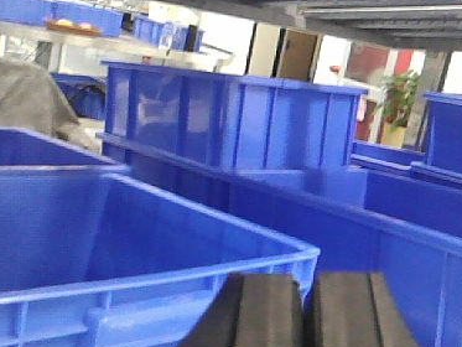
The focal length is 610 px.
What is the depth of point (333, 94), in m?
1.092
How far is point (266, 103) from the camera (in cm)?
100.1
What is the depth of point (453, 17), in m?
1.270
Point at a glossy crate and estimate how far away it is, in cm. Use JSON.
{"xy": [217, 120], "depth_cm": 96.7}
